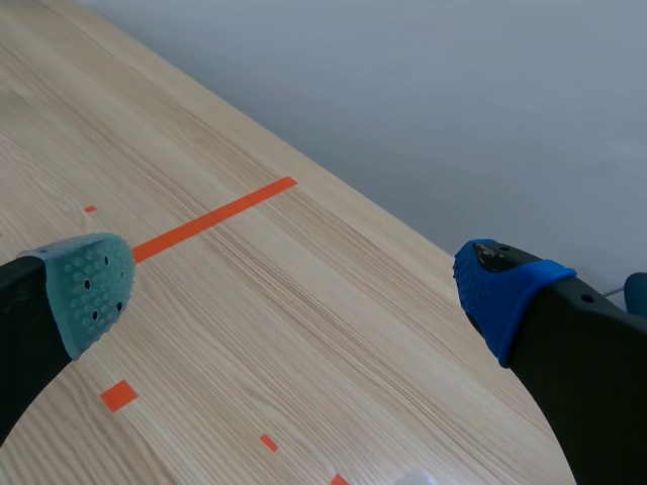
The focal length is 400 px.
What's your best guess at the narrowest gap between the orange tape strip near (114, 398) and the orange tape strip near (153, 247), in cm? 12.8 cm.
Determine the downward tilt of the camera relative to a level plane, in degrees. 43 degrees.
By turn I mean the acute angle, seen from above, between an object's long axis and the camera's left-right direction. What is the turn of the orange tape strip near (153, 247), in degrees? 50 degrees.
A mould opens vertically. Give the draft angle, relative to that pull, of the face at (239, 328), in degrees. 90 degrees.
